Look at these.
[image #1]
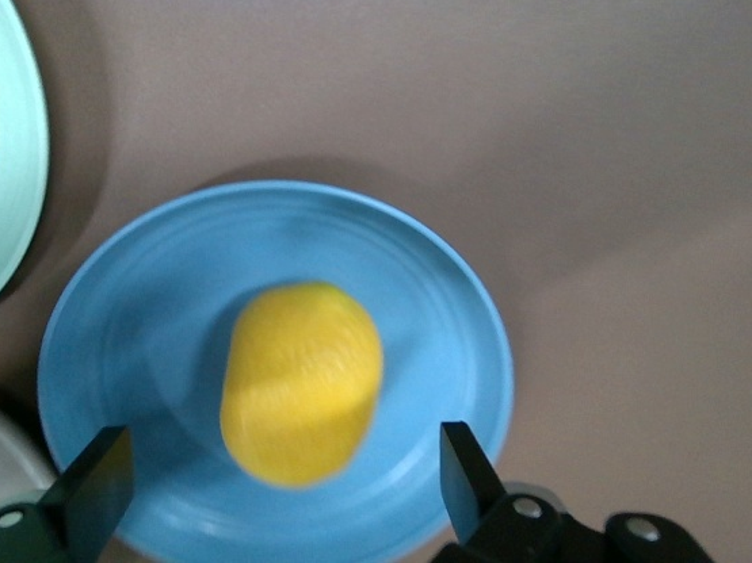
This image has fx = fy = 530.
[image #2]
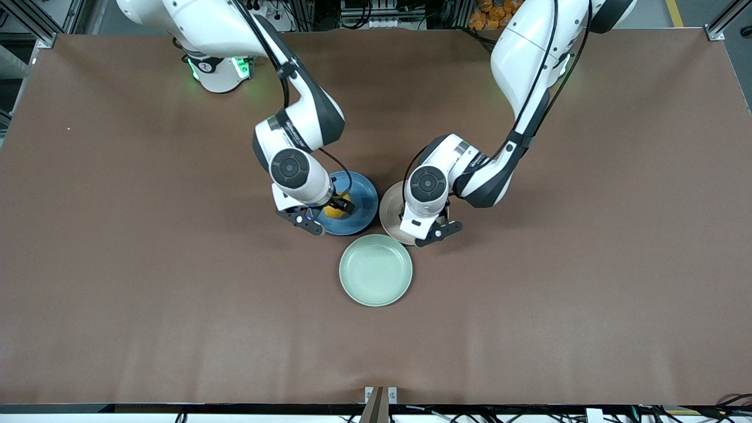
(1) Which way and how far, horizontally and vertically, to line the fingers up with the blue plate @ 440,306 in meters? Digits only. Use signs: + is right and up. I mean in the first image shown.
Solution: [+0.062, +0.025]
